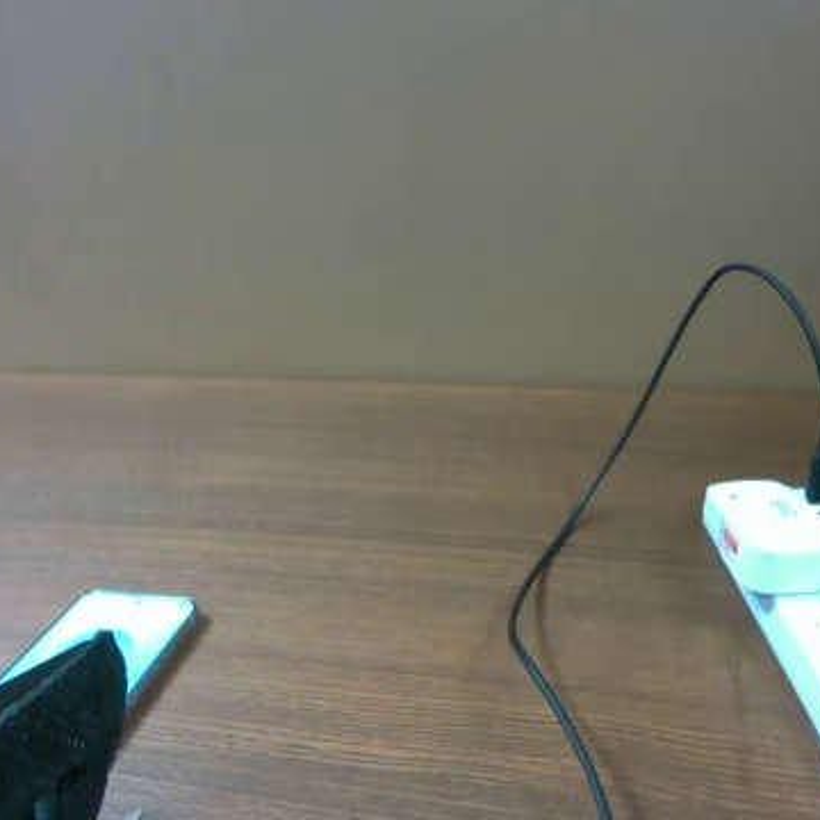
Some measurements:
### Ignoring left-right and up-down, how far ahead of the fingers along the gripper's axis is the phone seen at (146,618)? Round it.
Estimated 22 centimetres.

### gripper to the phone seen at (146,618): go left or go right?
I'd say left.

